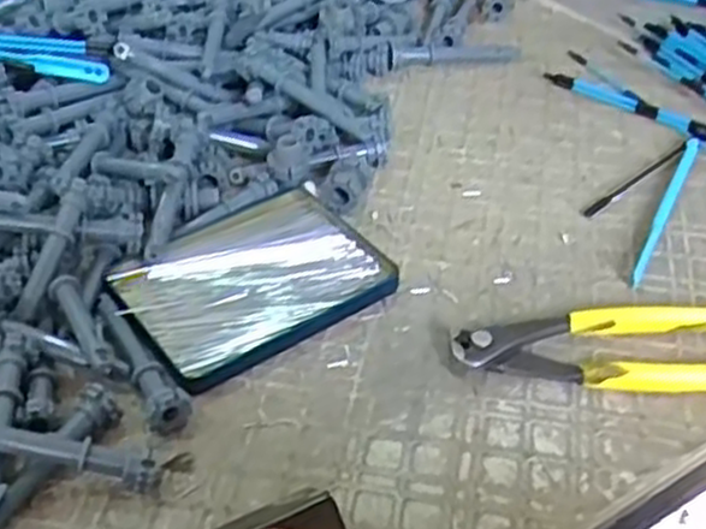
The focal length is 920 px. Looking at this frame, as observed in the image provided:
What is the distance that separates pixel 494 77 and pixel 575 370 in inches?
10.96

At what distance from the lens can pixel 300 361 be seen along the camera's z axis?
44.5 centimetres

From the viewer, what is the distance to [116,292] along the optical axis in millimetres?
467

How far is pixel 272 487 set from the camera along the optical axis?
39.1cm

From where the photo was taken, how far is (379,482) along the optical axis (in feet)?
1.29

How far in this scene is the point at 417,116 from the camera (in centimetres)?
60.5

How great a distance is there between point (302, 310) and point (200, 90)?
0.594 ft

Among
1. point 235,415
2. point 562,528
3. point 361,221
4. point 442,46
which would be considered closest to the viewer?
point 562,528

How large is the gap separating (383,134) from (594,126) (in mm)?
143

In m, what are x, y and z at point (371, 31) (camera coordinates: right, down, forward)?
(0.013, -0.167, 0.660)

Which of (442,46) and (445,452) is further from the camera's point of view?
(442,46)

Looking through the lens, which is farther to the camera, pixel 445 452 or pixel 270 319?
pixel 270 319

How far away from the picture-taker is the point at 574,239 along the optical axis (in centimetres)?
51.3

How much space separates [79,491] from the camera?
38.9 cm

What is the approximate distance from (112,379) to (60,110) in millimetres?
200

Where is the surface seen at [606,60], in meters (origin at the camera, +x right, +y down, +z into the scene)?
(0.181, -0.145, 0.658)

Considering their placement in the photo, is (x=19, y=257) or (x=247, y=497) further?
(x=19, y=257)

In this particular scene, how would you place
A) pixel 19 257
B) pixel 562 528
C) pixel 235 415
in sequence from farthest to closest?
pixel 19 257 > pixel 235 415 > pixel 562 528

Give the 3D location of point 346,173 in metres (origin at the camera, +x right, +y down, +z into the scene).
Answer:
(-0.003, -0.052, 0.523)

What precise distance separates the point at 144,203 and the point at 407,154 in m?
0.17

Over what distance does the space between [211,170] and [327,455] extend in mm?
199

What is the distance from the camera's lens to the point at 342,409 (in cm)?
42.3

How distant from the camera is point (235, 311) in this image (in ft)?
1.54
